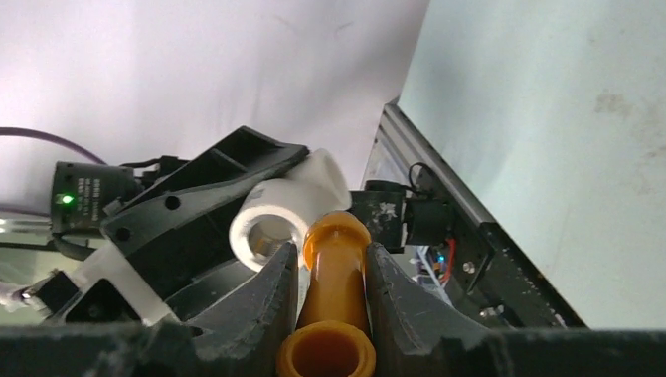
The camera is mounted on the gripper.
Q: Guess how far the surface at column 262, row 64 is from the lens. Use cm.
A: 72.2 centimetres
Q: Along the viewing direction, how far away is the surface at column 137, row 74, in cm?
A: 68.6 centimetres
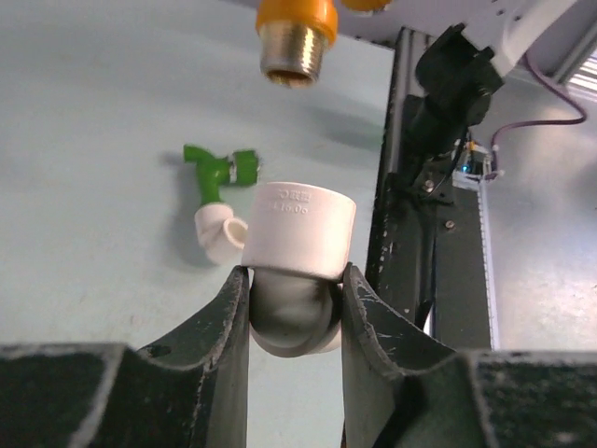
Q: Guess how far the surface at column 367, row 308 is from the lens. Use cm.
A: 9.7 centimetres
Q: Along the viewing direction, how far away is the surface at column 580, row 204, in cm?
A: 53.4 centimetres
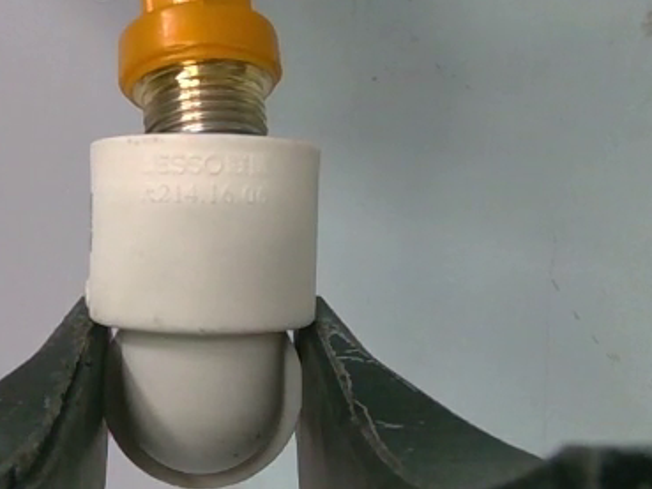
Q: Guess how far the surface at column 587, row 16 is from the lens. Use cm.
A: 38.3 centimetres
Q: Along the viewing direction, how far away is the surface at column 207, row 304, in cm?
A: 10.8 centimetres
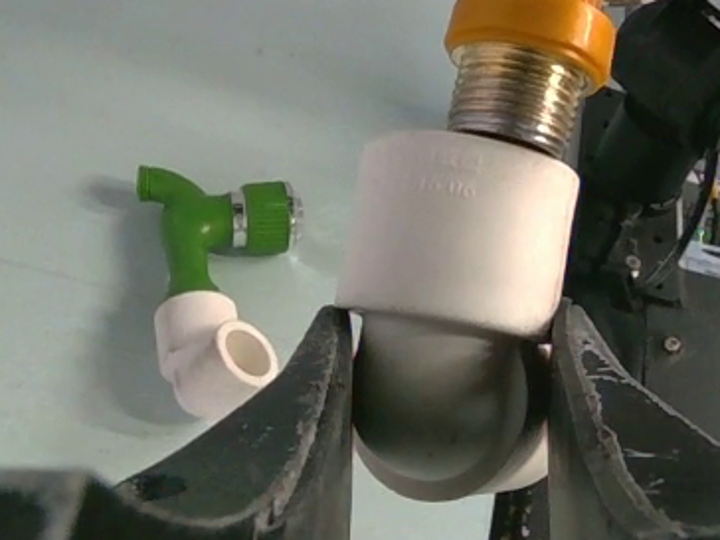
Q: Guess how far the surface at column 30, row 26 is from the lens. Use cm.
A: 55.5 centimetres
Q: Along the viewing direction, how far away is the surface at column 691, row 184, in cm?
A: 57.4 centimetres
